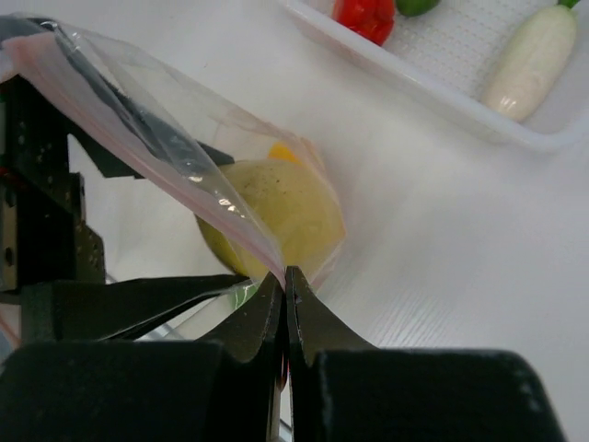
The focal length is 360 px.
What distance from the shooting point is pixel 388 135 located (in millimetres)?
406

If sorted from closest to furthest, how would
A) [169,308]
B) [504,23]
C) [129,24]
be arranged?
[169,308]
[504,23]
[129,24]

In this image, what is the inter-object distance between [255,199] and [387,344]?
0.27 metres

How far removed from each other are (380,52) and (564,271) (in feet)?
0.94

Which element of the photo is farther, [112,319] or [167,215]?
[167,215]

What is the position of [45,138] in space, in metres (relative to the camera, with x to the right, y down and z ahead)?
(-0.100, -0.034, 0.143)

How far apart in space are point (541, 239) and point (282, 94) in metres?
0.33

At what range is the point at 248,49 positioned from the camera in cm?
44.1

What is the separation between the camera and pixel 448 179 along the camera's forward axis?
0.39 metres

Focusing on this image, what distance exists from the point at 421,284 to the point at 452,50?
0.27m

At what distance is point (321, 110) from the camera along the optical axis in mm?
419

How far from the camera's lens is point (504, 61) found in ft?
1.16

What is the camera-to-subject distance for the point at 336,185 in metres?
0.41

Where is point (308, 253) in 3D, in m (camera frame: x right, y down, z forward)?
(0.008, 0.016, 0.201)

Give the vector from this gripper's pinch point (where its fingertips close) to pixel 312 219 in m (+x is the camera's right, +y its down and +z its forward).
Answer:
(0.014, -0.023, 0.054)

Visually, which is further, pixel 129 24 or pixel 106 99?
pixel 129 24

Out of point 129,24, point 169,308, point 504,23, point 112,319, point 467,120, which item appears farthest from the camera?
point 129,24

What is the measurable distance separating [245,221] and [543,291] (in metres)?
0.36

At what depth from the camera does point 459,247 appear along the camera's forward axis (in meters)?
0.38

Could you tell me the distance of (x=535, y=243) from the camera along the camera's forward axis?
1.221ft

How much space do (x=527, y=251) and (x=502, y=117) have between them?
6.23 inches

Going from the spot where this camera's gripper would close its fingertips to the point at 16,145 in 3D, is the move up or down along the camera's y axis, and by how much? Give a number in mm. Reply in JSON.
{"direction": "up", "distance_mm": 47}

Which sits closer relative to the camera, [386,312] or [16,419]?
[16,419]

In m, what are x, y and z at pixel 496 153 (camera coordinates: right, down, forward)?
(0.220, -0.077, 0.388)

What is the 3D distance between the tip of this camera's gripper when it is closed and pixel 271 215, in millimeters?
41

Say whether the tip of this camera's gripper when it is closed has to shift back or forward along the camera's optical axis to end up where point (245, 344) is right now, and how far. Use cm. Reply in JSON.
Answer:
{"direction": "back", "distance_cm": 7.6}

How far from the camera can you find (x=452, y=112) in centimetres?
36.9
